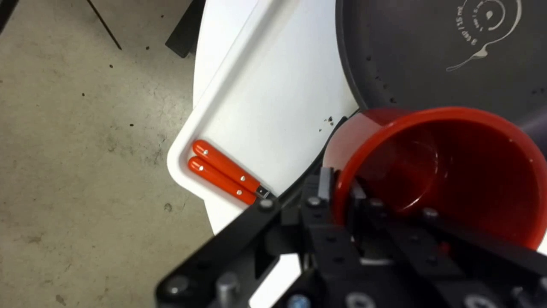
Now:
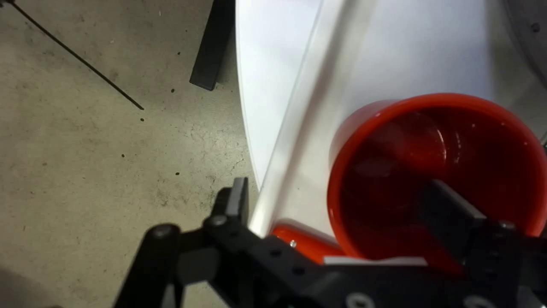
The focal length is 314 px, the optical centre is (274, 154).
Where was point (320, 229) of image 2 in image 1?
[225, 149]
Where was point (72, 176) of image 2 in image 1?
[26, 101]
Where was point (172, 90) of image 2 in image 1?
[147, 48]
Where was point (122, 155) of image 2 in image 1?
[82, 94]
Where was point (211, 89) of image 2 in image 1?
[183, 56]
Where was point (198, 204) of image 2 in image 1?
[143, 157]
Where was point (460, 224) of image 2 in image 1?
on the gripper
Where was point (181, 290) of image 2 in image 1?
on the gripper
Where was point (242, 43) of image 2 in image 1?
[204, 16]
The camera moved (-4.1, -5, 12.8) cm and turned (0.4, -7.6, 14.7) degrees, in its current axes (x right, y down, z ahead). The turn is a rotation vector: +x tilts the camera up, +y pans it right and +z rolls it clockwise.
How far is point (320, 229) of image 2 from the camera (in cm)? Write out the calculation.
In image 1: (225, 149)
Lens distortion: small
With the camera's turn undone = (225, 149) rotated by (-0.4, 7.6, -14.7) degrees = (267, 158)
Shift in y = 158 - 229 = -71 px
Pixels from centre = 158 - 154 = 4 px
Depth = (focal length × move down - pixels from centre × move ahead) / shift = (314 × (-5) - 4 × 12.8) / (-71) = (-1570 - 51.2) / (-71) = -1621.2 / (-71) = 22.8 cm
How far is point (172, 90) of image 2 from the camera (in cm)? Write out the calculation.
In image 1: (147, 48)
Lens distortion: small
With the camera's turn undone = (147, 48) rotated by (-0.4, 7.6, -14.7) degrees = (172, 84)
Shift in y = 84 - 90 = -6 px, too small to triangulate
Depth ≈ 98.9 cm
